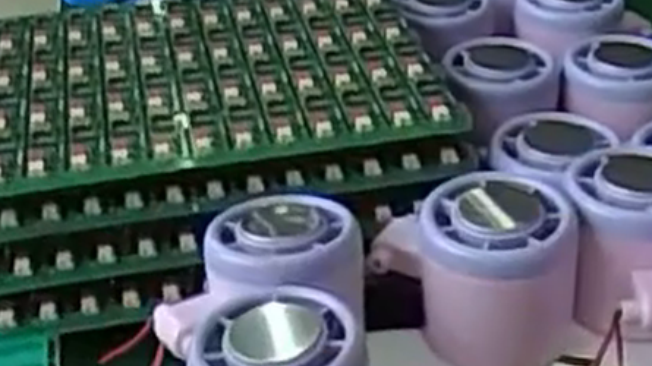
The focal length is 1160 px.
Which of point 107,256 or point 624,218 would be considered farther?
point 107,256

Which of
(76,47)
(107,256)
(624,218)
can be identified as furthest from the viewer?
(76,47)

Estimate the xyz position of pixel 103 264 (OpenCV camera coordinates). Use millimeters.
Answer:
(-87, 32, 454)

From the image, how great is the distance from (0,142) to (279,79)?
0.12 meters

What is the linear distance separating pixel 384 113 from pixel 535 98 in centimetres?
8.3

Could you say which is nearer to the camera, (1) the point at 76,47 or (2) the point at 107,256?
(2) the point at 107,256

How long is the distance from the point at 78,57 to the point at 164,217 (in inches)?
4.14

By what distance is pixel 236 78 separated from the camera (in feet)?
1.64

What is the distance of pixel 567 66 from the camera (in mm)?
538

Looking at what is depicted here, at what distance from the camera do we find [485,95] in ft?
1.72

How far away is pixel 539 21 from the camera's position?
1.953ft

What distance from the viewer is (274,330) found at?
0.37 meters

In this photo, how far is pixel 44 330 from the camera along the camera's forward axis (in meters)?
0.46

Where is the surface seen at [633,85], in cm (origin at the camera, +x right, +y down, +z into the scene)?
(14.0, -4.4, 52.8)

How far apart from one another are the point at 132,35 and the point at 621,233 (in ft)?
0.80

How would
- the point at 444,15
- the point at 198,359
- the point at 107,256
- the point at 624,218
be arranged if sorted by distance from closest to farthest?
the point at 198,359 < the point at 624,218 < the point at 107,256 < the point at 444,15

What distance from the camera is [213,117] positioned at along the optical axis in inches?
18.41

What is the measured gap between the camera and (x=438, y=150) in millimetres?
468

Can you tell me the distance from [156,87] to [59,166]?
0.06m

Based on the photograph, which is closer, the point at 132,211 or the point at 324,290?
the point at 324,290

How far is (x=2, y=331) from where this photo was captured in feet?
1.49

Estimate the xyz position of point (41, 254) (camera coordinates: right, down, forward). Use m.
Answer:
(-0.111, 0.028, 0.455)

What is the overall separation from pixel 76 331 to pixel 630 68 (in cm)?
27.4
